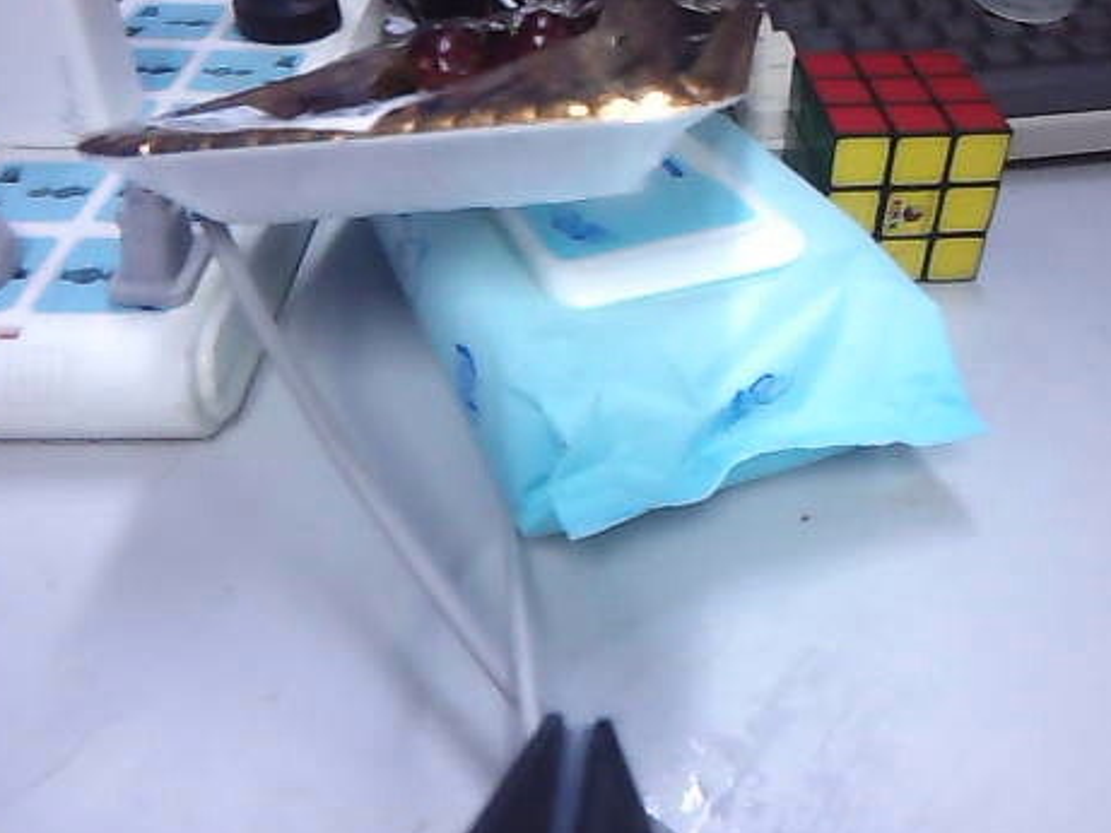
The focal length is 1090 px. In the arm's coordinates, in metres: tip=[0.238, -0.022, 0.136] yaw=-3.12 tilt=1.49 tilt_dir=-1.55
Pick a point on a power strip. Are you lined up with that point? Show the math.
Power strip: at (37, 263)
Where the gripper would land if lowered straight down: below the image
Error right in the image ≈ -0.167 m
Error up in the image ≈ 0.193 m
Image right, in the arm's axes = (cos(yaw), sin(yaw)) = (cos(-3.12), sin(-3.12)) = (-1.000, -0.022)
Image up, in the arm's axes = (-sin(yaw), cos(yaw)) = (0.022, -1.000)
Move = error right × image right + error up × image up = -0.167 × (-1.000, -0.022) + 0.193 × (0.022, -1.000) = (0.171, -0.189) m
Goal = tip + move = (0.238, -0.022) + (0.171, -0.189) = (0.409, -0.211) m
Length of the move = √(0.171² + (-0.189)²) = 0.255 m
Lined up (within 0.02 m)? 0.255 ≥ 0.02, so no
